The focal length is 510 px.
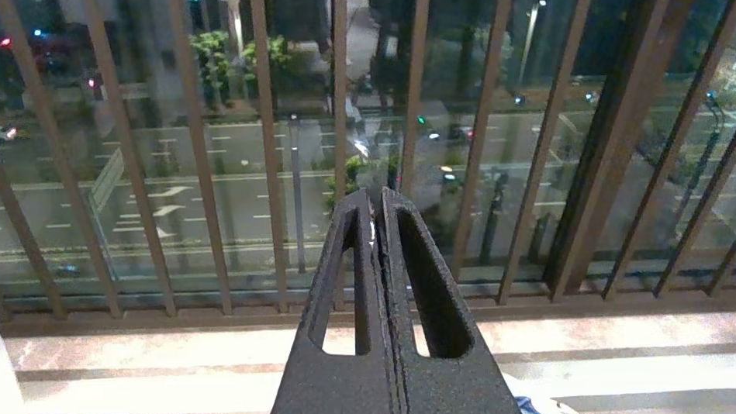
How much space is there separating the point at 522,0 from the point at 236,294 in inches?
31.24

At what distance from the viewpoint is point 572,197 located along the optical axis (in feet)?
3.494

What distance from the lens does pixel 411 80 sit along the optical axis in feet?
2.778

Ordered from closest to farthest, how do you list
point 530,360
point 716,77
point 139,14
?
1. point 139,14
2. point 716,77
3. point 530,360

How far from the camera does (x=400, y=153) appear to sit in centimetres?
93.9

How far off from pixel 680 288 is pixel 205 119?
44.14 inches

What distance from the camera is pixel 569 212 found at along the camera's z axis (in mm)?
1082

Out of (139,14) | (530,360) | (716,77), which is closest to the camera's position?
(139,14)

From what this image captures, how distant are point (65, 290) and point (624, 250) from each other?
1208mm

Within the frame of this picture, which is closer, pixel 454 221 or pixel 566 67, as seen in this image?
pixel 566 67

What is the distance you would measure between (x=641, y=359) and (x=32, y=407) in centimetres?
141.1

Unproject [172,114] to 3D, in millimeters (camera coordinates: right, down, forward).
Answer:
(-330, -156, 836)

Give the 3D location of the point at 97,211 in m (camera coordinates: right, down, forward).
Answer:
(-0.522, 0.008, 0.937)

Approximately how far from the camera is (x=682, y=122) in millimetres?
956

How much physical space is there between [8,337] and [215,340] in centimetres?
45.9

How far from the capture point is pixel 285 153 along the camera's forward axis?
908 millimetres

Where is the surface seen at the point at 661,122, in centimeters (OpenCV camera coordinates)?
(52.6, -15.1, 97.1)

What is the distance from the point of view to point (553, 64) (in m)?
0.881

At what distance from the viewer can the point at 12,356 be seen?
102.2cm

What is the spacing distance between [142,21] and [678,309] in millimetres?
1263

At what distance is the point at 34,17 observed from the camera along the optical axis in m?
0.716

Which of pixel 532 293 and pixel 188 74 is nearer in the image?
pixel 188 74

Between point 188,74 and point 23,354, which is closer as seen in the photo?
point 188,74
